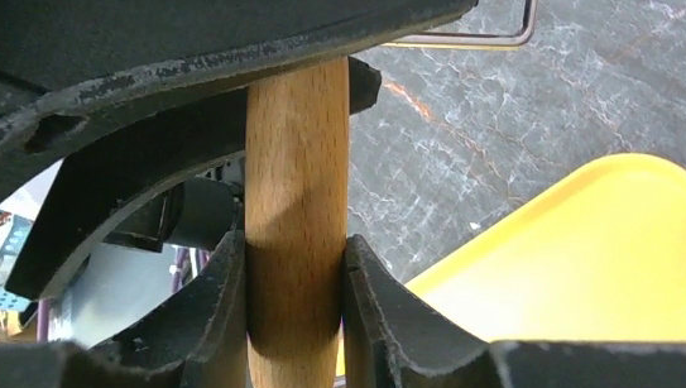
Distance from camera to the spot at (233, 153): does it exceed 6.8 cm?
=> yes
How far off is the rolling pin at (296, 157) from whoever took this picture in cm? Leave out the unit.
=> 11.9
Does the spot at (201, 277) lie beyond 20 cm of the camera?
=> no
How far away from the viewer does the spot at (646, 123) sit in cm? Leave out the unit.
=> 25.5
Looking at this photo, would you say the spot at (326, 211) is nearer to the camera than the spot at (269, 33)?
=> no
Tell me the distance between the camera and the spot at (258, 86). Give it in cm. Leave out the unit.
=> 11.8
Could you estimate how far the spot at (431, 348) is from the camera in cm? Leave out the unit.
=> 7.5
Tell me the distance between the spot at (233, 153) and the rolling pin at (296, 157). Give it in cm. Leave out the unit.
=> 4.4
